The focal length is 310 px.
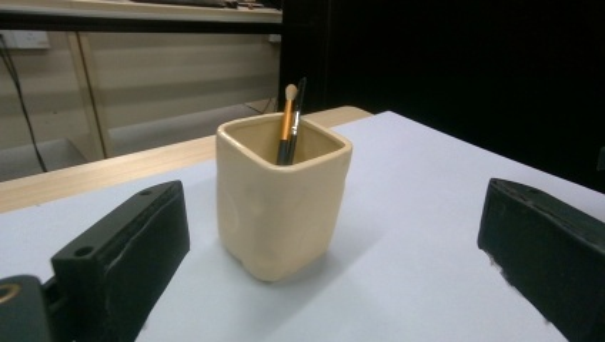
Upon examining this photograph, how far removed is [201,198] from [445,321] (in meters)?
0.249

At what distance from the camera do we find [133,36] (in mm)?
1205

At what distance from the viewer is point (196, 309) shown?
0.718ft

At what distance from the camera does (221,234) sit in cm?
26.0

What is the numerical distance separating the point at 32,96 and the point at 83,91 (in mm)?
152

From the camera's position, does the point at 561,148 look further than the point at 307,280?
Yes

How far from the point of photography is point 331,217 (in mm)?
248

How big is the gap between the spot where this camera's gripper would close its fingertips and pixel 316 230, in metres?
0.131

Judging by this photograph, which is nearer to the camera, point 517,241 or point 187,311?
point 517,241

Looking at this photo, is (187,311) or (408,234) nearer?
(187,311)

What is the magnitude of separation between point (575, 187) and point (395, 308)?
41.6 centimetres

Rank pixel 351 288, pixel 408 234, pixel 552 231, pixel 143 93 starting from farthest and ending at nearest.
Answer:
pixel 143 93
pixel 408 234
pixel 351 288
pixel 552 231

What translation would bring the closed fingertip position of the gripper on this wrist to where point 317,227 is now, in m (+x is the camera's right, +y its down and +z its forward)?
(0.001, 0.037, 0.126)

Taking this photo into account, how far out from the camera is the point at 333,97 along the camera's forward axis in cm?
150.7

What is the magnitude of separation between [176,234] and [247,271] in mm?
183

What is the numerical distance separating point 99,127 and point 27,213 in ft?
3.808

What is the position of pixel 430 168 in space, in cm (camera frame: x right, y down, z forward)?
(19.0, -0.2, 45.6)

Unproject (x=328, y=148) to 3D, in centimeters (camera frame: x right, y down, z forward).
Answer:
(2.1, -1.7, 24.7)

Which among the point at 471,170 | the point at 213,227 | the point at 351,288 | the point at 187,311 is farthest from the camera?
the point at 471,170

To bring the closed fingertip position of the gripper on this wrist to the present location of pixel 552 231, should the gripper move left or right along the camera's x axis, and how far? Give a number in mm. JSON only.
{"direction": "right", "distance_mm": 45}

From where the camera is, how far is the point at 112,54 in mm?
1182

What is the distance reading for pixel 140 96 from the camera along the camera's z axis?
52.01 inches

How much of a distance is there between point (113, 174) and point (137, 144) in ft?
4.298

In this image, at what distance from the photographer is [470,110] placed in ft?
3.253

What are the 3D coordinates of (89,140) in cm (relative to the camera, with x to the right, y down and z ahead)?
(-89.4, -12.7, 128.6)

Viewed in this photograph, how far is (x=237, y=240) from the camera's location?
24.1cm

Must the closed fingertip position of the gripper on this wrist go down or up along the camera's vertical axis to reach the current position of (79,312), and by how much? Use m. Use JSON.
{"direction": "down", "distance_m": 0.019}
